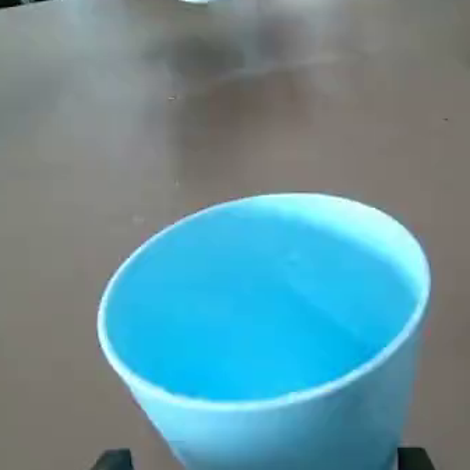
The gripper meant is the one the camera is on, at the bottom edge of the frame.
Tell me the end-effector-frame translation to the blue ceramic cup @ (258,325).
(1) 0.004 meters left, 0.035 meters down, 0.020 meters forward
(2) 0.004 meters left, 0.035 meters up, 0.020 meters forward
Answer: (2) 0.004 meters left, 0.035 meters up, 0.020 meters forward
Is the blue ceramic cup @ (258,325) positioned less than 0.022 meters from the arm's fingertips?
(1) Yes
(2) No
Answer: (2) No
